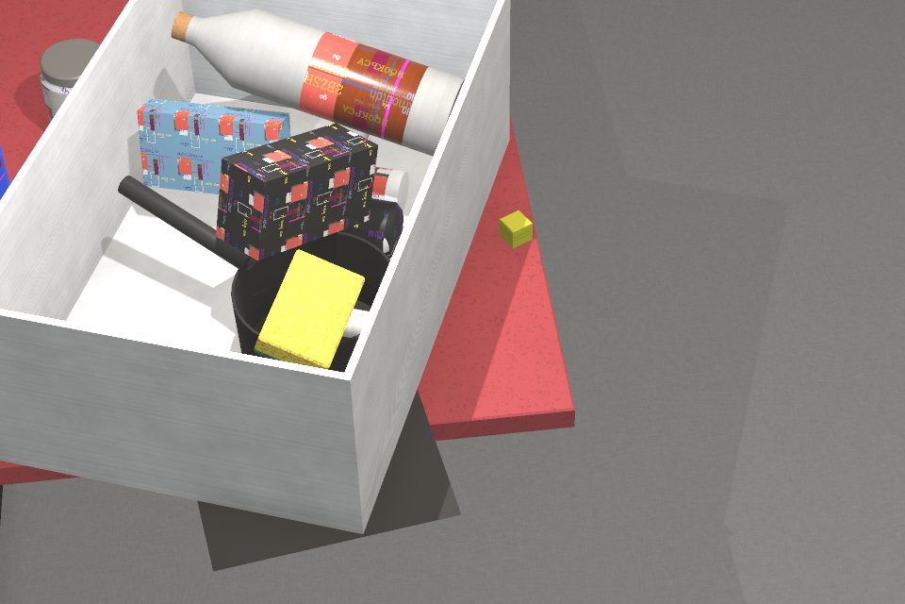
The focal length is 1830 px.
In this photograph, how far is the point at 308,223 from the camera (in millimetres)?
1875

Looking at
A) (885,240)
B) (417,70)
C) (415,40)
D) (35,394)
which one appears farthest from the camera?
(885,240)

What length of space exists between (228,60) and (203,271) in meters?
0.245

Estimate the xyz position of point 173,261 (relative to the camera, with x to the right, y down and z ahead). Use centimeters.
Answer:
(-30.9, -4.4, 202.9)

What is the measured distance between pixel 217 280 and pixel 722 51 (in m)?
1.835

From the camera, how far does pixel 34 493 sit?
284.8 cm

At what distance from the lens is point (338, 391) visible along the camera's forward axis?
5.318ft

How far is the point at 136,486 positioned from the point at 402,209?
1.533 feet

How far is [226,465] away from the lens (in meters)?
1.743

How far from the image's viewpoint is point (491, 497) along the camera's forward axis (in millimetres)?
2826

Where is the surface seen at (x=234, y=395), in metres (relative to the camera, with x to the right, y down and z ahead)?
(-0.198, 0.085, 1.665)

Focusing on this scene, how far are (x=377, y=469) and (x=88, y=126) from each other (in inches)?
19.46

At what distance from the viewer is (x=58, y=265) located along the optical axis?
1.925 metres

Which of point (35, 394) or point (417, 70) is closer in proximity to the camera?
point (35, 394)

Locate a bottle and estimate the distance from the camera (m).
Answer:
(325,75), 1.898 m

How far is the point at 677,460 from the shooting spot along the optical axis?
9.423 feet

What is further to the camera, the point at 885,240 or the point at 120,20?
the point at 885,240

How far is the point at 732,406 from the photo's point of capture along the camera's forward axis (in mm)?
2949
